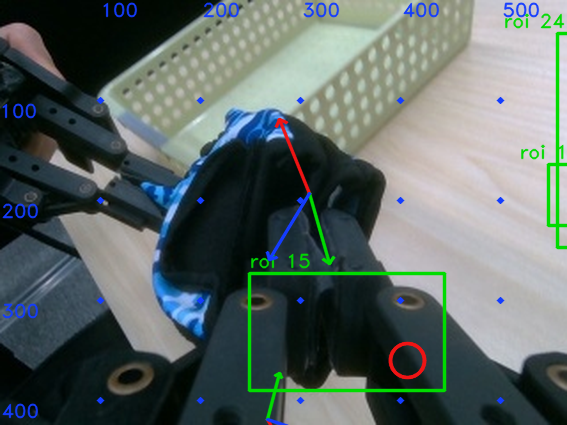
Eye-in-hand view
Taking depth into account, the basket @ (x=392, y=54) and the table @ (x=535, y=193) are 5 in apart.
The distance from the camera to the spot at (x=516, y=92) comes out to 12 in.
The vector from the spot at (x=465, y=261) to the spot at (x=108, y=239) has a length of 12 in.
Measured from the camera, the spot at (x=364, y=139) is 12 in away.
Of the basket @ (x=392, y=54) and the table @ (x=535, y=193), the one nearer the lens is the table.
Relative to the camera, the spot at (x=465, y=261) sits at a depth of 9 in.
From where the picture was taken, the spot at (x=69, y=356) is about 19 in away.
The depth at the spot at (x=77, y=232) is 15 in.
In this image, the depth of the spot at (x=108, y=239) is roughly 14 in.
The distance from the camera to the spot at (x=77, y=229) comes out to 15 in.
